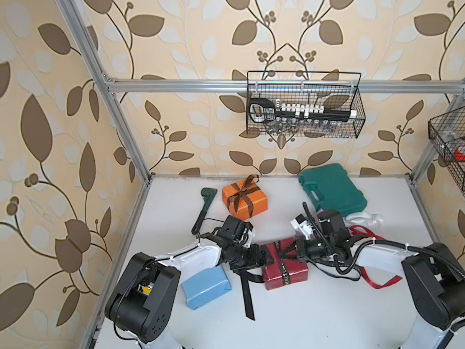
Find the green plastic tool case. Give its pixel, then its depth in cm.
(329, 186), 113.2 cm
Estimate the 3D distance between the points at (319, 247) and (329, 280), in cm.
18.8
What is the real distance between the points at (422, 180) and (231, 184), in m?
0.822
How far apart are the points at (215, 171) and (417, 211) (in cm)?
84.9
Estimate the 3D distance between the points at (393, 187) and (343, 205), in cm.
29.7
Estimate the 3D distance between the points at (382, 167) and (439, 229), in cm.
33.2
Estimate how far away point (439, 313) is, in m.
0.477
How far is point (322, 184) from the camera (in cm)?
113.8
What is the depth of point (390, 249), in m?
0.592
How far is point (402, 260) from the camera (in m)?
0.538
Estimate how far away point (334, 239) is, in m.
0.754
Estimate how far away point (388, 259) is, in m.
0.583
